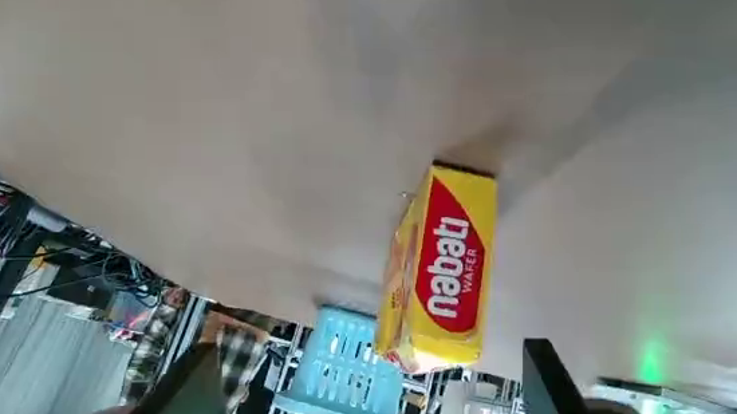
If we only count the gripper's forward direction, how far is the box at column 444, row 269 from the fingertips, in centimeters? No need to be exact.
9 centimeters forward.
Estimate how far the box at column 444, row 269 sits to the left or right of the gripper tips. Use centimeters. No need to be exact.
That's 3 centimeters to the right.
